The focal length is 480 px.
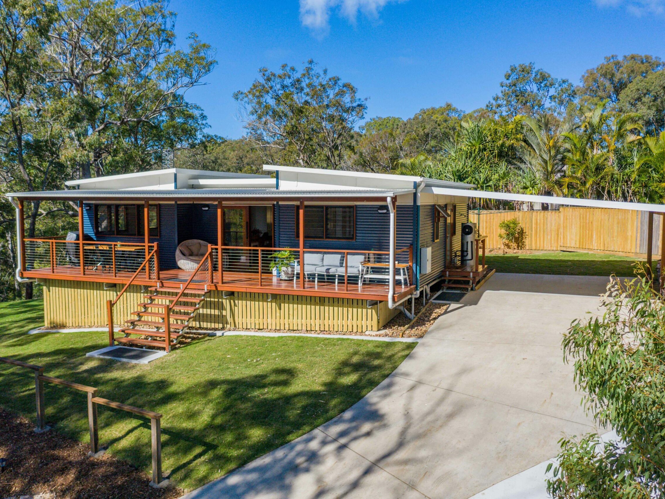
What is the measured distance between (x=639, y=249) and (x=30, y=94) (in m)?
29.8

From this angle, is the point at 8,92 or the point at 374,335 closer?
the point at 374,335

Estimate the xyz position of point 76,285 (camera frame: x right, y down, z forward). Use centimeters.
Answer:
(-726, 102, 1397)

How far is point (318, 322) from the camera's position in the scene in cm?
1152

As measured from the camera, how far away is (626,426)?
2985 millimetres

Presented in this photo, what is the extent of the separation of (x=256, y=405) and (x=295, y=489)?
228 cm

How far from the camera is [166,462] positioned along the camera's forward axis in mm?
6309

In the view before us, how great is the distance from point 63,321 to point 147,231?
402cm

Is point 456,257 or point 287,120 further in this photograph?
point 287,120

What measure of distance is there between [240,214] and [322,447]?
953 centimetres

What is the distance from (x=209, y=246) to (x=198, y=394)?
4.95 meters

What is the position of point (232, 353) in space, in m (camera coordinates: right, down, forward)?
(-2.09, 2.19, 10.20)

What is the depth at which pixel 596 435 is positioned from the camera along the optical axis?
3266 mm

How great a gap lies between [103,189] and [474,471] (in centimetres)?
1524

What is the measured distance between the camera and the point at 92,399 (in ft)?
21.8

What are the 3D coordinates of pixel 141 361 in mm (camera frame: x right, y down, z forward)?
(-3953, 2326, 10169)

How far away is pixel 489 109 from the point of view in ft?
154

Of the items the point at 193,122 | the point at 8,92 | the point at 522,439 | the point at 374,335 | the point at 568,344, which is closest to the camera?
the point at 568,344

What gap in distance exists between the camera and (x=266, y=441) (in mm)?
6584

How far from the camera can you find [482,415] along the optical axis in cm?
685

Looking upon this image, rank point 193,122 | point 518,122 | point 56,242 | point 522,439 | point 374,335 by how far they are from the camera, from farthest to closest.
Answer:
point 193,122, point 518,122, point 56,242, point 374,335, point 522,439

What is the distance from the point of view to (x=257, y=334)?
11.6 metres

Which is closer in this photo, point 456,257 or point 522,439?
point 522,439
